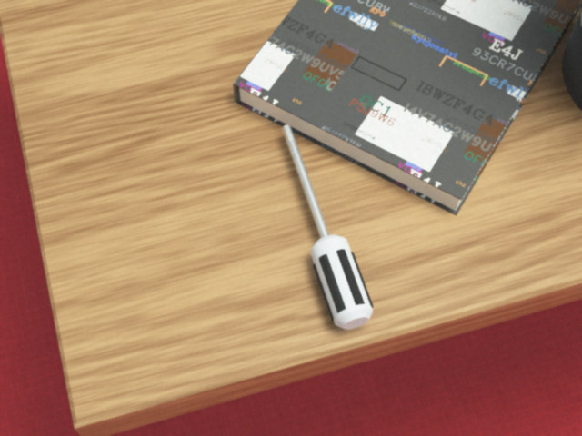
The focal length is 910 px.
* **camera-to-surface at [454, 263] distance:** 45 centimetres
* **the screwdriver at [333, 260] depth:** 43 centimetres
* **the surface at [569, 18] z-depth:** 50 centimetres
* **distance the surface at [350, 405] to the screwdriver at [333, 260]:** 71 centimetres
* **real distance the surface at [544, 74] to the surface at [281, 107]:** 15 centimetres
